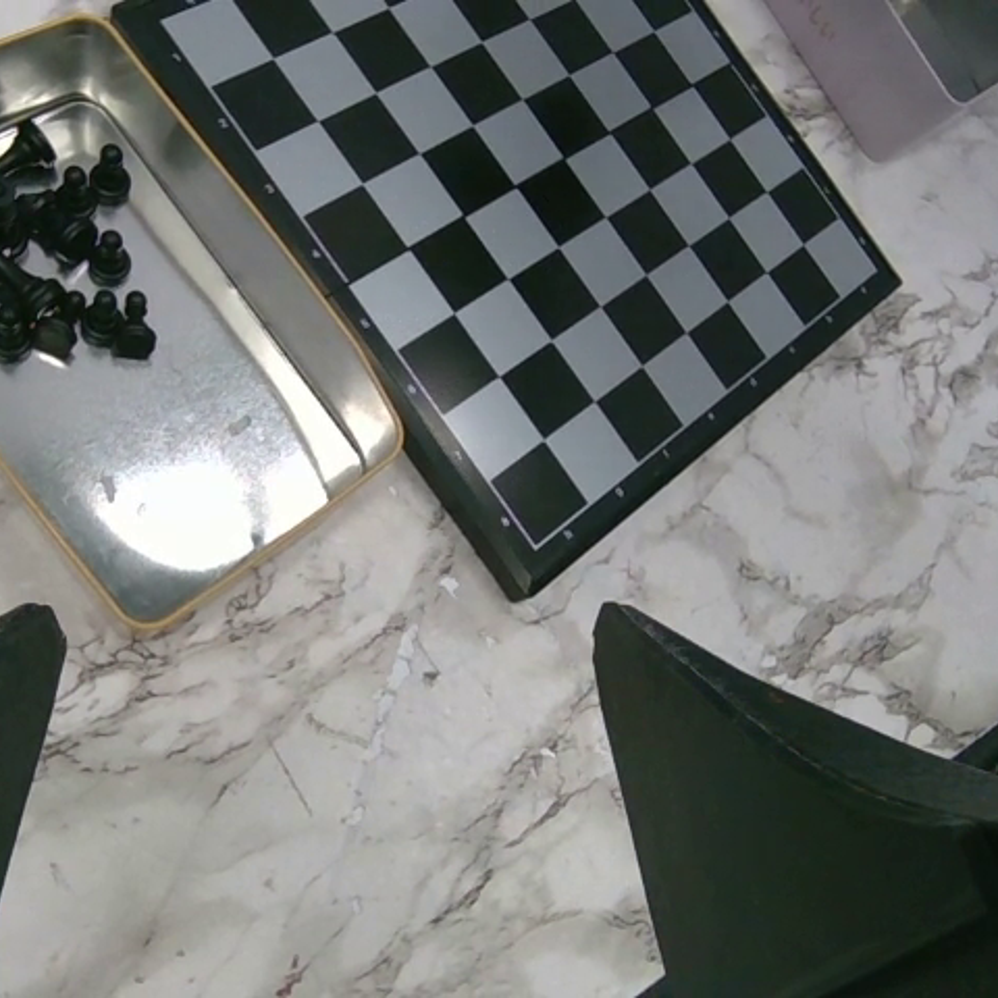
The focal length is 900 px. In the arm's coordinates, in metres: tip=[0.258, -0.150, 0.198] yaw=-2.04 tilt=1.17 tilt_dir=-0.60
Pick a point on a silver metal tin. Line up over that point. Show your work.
Silver metal tin: at (179, 456)
Where the gripper would land: (185, 699)
Gap right in the image ≈ -0.008 m
Gap up in the image ≈ 0.088 m
Image right, in the arm's axes = (cos(yaw), sin(yaw)) = (cos(-2.04), sin(-2.04)) = (-0.452, -0.892)
Image up, in the arm's axes = (-sin(yaw), cos(yaw)) = (0.892, -0.452)
Move = gap right × image right + gap up × image up = -0.008 × (-0.452, -0.892) + 0.088 × (0.892, -0.452) = (0.082, -0.033) m
Goal = tip + move = (0.258, -0.150) + (0.082, -0.033) = (0.340, -0.183) m
Length of the move = √(0.082² + (-0.033)²) = 0.088 m
Lined up before moving (within 0.02 m)? 0.088 ≥ 0.02, so no
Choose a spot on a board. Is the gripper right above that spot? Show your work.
Board: at (527, 171)
Where the gripper would land: (185, 699)
Gap right in the image ≈ 0.133 m
Gap up in the image ≈ 0.229 m
Image right, in the arm's axes = (cos(yaw), sin(yaw)) = (cos(-2.04), sin(-2.04)) = (-0.452, -0.892)
Image up, in the arm's axes = (-sin(yaw), cos(yaw)) = (0.892, -0.452)
Move = gap right × image right + gap up × image up = 0.133 × (-0.452, -0.892) + 0.229 × (0.892, -0.452) = (0.144, -0.222) m
Goal = tip + move = (0.258, -0.150) + (0.144, -0.222) = (0.402, -0.372) m
Length of the move = √(0.144² + (-0.222)²) = 0.265 m
Lined up (within 0.02 m)? 0.265 ≥ 0.02, so no
